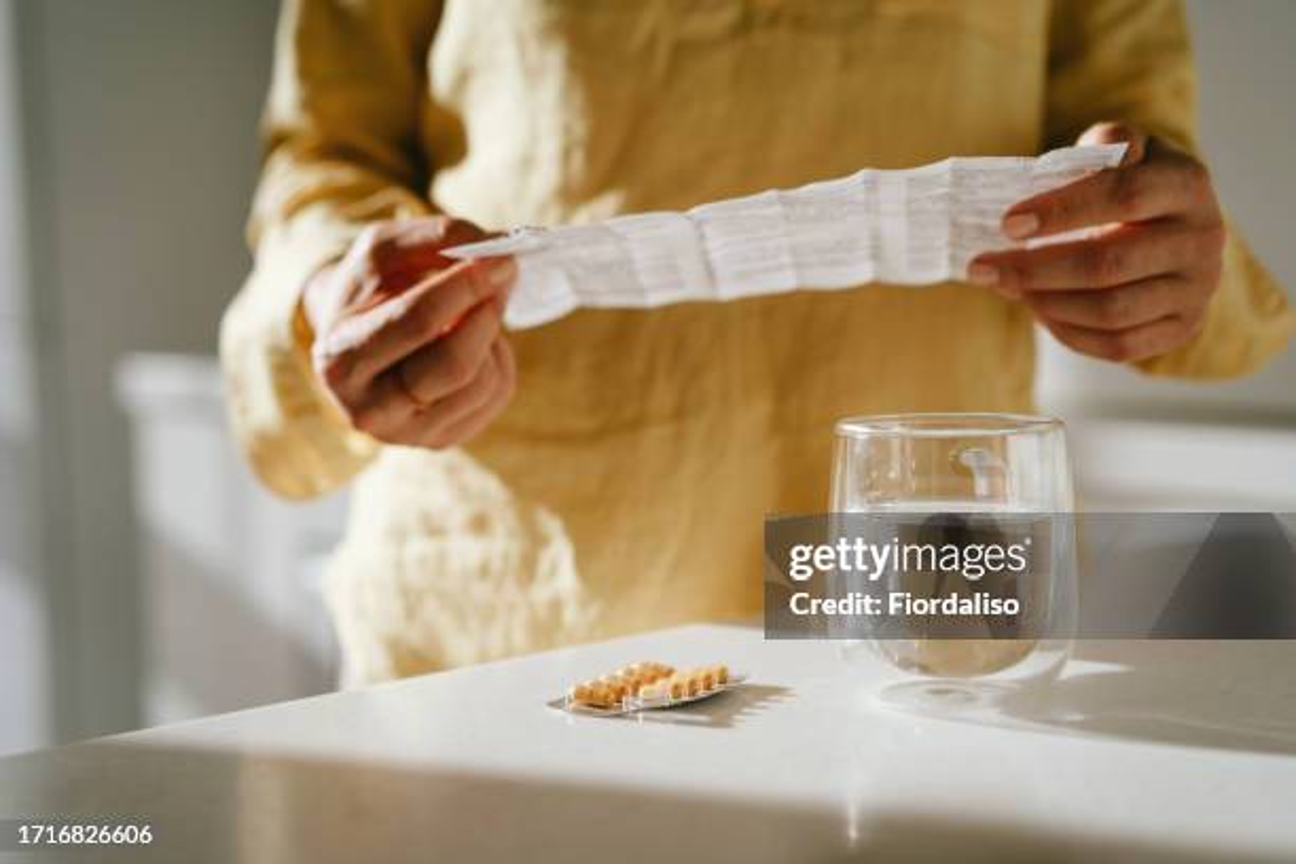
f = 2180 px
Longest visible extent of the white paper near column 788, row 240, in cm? Probably 27.5cm.
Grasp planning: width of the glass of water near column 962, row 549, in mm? Around 86mm across.
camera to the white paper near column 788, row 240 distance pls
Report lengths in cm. Roughly 88.2cm.
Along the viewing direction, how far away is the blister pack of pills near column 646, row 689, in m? 0.800m from the camera.
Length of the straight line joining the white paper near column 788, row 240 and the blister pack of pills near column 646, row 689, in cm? approx 19.9cm
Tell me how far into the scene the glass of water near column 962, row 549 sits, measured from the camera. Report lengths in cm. Its depth is about 76.8cm.
